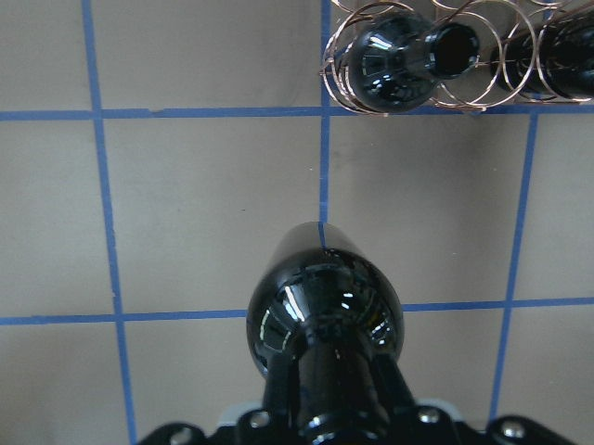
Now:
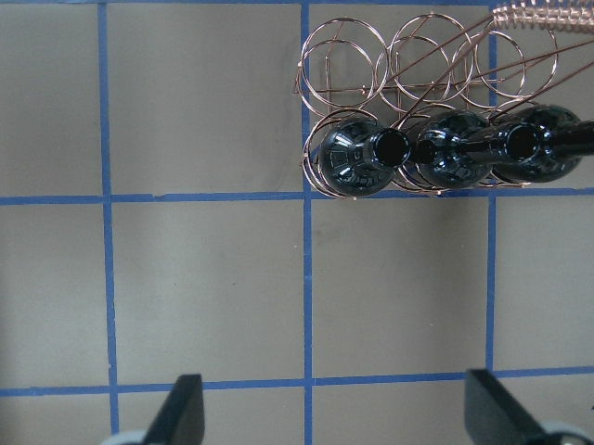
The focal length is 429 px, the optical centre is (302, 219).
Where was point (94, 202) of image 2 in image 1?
[83, 118]
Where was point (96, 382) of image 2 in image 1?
[100, 310]
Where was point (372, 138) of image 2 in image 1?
[429, 37]
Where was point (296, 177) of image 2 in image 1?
[313, 89]
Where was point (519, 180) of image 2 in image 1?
[580, 95]
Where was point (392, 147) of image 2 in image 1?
[456, 48]
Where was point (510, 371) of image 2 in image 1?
[532, 300]
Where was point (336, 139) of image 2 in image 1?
[371, 41]
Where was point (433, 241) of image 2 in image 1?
[463, 164]
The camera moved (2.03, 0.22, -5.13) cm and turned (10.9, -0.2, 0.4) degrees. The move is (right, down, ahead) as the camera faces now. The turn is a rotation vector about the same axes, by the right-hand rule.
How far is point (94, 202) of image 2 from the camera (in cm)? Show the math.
In image 1: (83, 118)
Lens distortion: small
With the camera's turn undone = (83, 118) rotated by (-10.9, 0.2, -0.4) degrees = (90, 203)
Disparity in x = 90 - 94 = -4 px, too small to triangulate
Estimated depth ≈ 52.2 cm
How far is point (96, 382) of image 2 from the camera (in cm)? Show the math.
In image 1: (100, 310)
Lens distortion: small
With the camera's turn undone = (100, 310) rotated by (-10.9, 0.2, -0.4) degrees = (90, 401)
Disparity in y = 401 - 382 = 19 px
Pixels from centre = 401 - 219 = 182 px
Depth = (focal length * move down - pixels from centre * move ahead) / disparity = (429 * 0.22 - 182 * (-5.13)) / 19 = (94.38 - (-933.66)) / 19 = 1028.04 / 19 = 54.1 cm
